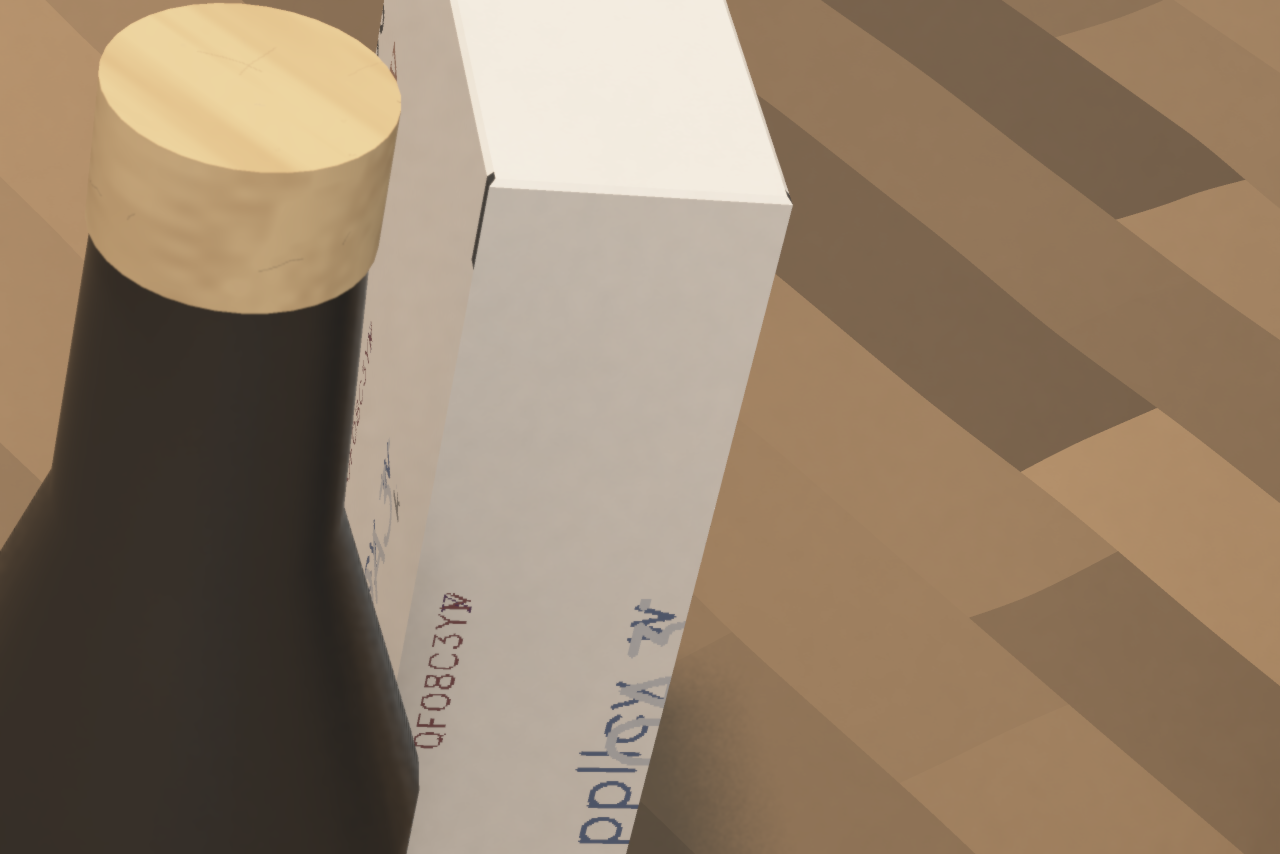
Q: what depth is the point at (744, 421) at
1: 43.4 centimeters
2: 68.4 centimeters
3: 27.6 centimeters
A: 2
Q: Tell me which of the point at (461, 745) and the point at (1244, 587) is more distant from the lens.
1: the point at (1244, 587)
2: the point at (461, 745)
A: 1
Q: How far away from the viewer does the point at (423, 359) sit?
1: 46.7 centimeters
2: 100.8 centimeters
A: 1
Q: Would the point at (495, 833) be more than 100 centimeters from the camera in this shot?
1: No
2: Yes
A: 1
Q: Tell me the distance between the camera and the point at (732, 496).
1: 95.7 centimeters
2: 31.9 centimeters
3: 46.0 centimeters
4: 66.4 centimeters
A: 4
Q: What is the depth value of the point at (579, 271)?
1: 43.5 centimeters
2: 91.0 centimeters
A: 1
